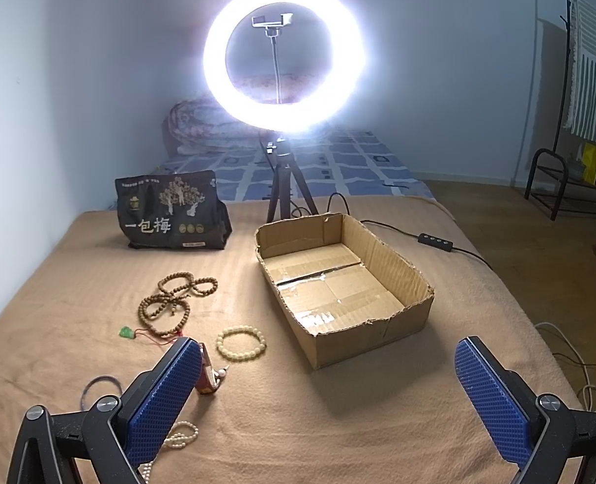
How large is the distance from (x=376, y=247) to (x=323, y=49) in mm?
328

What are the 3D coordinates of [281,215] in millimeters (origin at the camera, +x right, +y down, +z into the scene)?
(-30, -47, 546)

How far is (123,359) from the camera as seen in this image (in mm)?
335

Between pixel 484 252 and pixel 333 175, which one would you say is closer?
pixel 333 175

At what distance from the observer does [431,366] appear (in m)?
0.313

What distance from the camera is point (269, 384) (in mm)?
311

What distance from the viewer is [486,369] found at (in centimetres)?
7.4

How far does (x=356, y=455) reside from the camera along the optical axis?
0.233 meters

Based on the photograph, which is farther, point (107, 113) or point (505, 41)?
point (505, 41)

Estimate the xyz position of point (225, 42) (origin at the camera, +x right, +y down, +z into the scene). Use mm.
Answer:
(-130, -335, 420)

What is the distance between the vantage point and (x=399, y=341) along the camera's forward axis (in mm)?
353

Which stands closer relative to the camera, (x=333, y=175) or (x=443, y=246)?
(x=443, y=246)

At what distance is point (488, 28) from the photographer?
49.16 inches

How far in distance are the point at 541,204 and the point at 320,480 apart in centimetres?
210.1

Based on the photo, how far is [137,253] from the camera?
557 millimetres

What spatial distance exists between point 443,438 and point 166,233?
558 millimetres

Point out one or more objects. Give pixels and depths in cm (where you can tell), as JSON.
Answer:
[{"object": "cream bead bracelet", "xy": [241, 342]}, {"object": "empty cardboard box", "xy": [344, 277], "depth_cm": 46.6}]

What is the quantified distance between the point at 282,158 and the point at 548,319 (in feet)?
3.174
